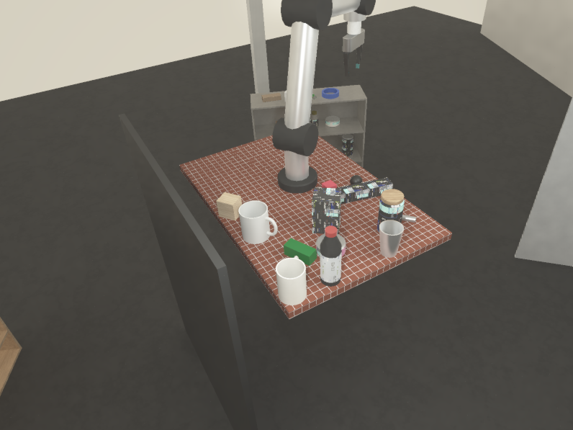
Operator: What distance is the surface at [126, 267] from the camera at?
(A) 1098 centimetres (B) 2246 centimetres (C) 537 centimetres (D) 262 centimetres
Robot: D
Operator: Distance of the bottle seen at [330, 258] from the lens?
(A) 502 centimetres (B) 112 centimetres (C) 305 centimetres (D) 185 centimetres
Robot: B
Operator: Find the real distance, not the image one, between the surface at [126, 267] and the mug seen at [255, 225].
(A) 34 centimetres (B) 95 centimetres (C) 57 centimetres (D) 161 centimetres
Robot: D
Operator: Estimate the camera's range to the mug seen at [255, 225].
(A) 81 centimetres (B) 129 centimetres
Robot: B
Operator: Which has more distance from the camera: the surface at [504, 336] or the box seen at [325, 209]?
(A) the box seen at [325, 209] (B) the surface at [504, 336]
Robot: B
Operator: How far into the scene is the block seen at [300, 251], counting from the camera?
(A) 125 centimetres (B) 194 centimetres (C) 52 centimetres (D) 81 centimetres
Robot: A
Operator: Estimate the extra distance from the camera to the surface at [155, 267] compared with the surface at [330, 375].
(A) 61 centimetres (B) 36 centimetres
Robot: A
